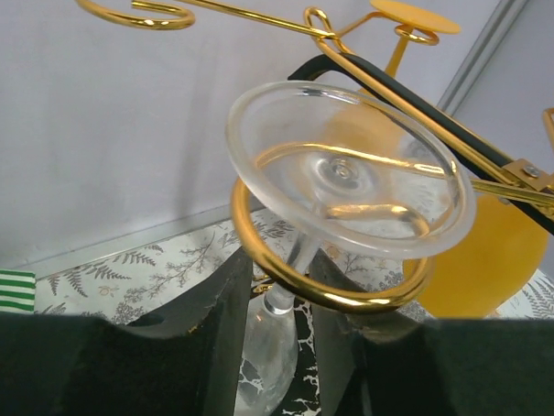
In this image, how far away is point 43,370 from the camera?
3.2cm

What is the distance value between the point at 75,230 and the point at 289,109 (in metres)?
0.346

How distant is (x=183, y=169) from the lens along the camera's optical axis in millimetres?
405

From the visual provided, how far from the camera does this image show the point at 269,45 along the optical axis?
35.0 centimetres

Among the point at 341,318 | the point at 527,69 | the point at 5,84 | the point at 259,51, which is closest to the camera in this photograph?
the point at 341,318

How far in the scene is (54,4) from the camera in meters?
0.235

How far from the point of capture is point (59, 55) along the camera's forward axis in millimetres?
257

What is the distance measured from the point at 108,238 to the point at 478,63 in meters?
0.615

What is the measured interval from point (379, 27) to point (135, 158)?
0.315 m

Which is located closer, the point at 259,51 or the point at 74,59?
the point at 74,59

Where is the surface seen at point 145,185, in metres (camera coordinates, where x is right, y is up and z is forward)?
(-0.143, 0.024, 0.391)

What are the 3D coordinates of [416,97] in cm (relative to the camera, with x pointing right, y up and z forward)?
(6.8, 5.4, 17.1)

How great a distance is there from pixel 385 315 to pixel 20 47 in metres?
0.286

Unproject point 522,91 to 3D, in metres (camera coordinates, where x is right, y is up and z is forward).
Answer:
(0.390, 0.185, 0.551)

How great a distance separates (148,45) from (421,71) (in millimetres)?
420

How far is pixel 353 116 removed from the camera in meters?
0.129

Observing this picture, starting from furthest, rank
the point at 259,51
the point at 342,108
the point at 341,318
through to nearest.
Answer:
1. the point at 259,51
2. the point at 342,108
3. the point at 341,318

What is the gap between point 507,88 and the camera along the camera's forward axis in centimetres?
56.6

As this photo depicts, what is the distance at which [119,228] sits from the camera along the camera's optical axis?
0.414m

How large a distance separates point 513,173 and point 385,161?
6.2 cm

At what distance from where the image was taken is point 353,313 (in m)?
0.080

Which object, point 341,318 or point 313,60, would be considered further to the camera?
point 313,60

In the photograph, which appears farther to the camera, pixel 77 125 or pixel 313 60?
pixel 77 125
